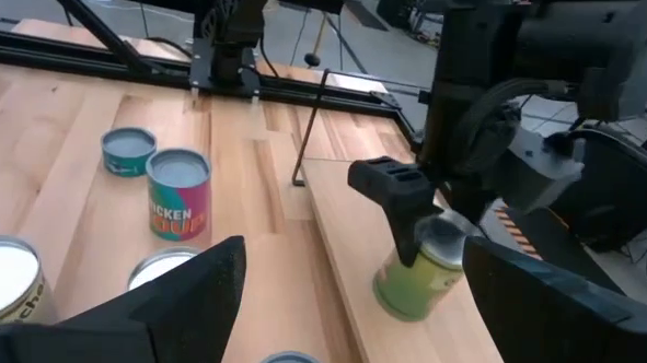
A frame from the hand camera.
> What distance separates the shelf @ 351,274 from the camera?
~0.374 m.
> What distance separates pixel 588,20 from the camera?
~0.190 m.
> What distance separates pixel 333,96 from the camera?
~0.754 m.
> What distance separates pixel 208,210 from the camera?
~0.417 m.
> What distance separates pixel 533,161 from the camera?
~0.244 m.
